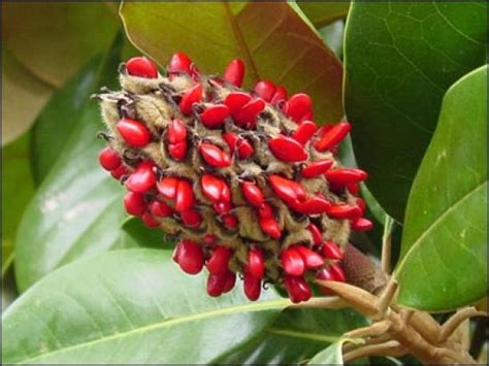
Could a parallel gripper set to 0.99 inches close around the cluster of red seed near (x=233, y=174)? no
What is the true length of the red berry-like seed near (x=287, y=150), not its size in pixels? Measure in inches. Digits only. 0.5
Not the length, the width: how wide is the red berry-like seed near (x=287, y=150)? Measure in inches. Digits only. 0.3
